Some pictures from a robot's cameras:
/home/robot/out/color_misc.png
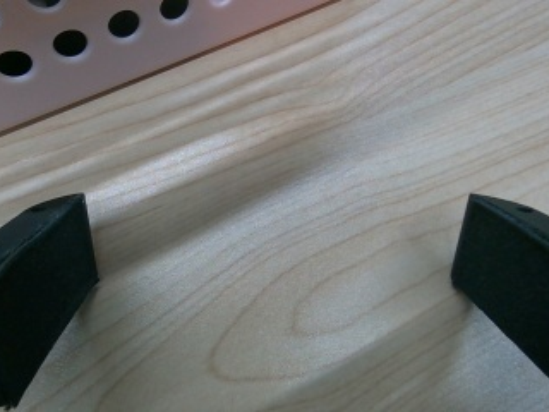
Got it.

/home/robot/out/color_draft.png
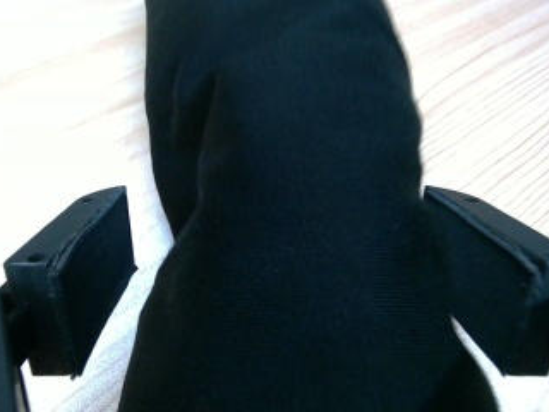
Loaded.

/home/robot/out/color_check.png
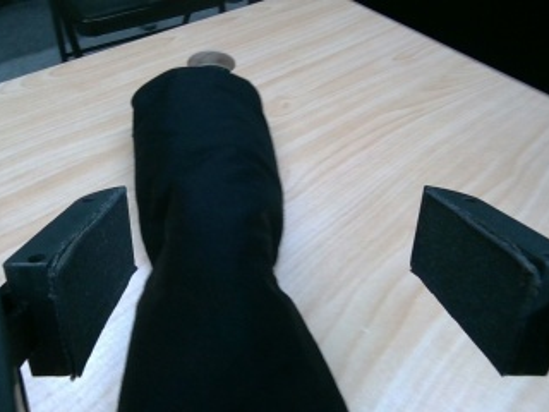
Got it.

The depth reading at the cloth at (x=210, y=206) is 7.2 inches.
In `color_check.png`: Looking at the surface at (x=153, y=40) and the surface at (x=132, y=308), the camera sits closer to the surface at (x=132, y=308).
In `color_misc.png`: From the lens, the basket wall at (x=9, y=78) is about 3.6 inches away.
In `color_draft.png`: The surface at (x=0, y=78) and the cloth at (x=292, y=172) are 6.3 inches apart.
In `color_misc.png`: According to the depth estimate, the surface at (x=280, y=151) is 4.4 inches from the camera.
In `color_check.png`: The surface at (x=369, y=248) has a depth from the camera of 10.2 inches.
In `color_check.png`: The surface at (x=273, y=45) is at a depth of 16.4 inches.
